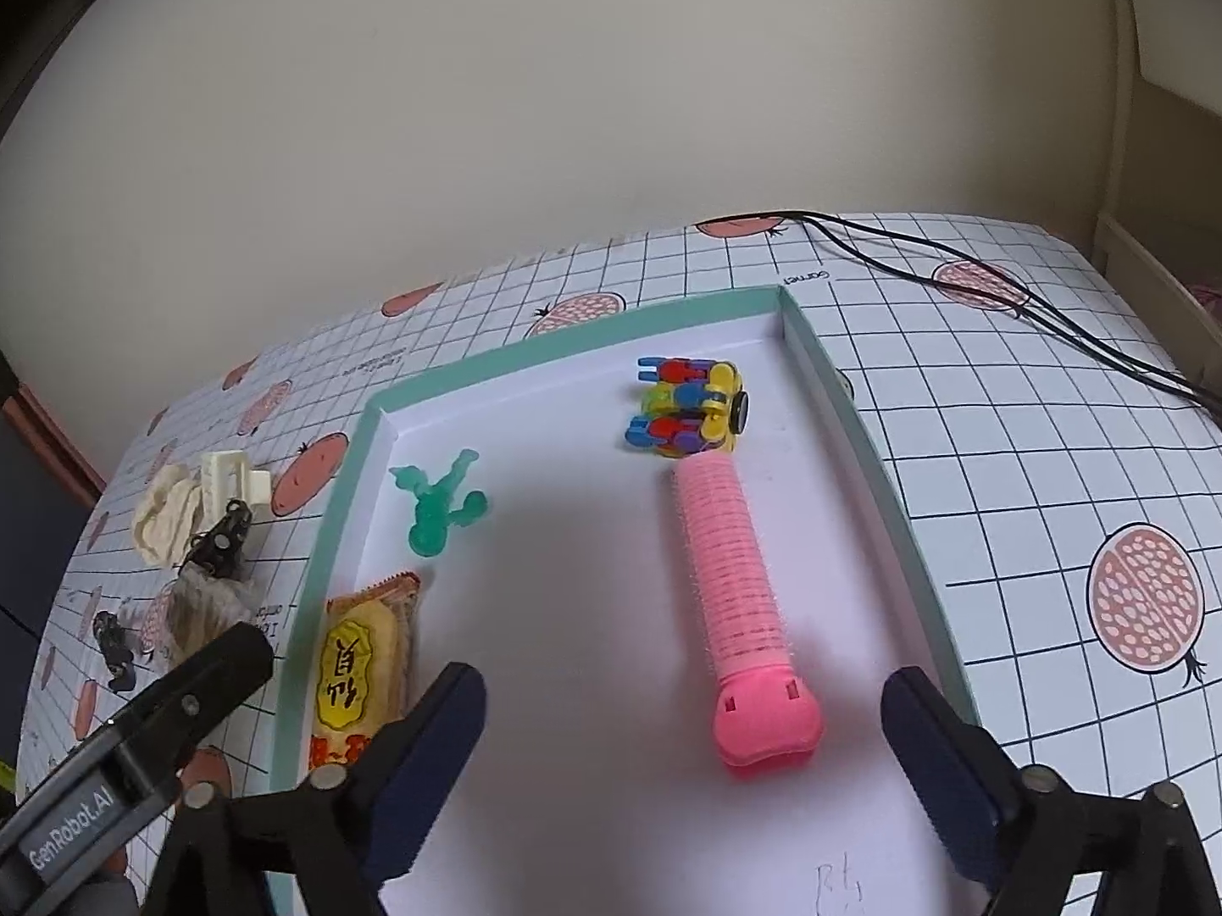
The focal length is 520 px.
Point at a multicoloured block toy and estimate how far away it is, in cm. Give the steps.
Position in the image: (695, 407)
Endpoints: (642, 404), (746, 413)
Size in pixels = √((746 - 642)² + (413 - 404)²) = 104 px
Real size ≈ 4.0 cm
Depth = focal length × real size / size in pixels = 520 × 4.0 / 104 = 20.0 cm
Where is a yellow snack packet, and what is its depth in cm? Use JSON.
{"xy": [365, 651], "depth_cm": 15.8}
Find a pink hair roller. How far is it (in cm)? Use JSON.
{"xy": [765, 720], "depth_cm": 12.3}
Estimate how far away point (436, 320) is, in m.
0.354
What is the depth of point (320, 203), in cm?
35.3
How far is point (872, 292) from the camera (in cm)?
27.0
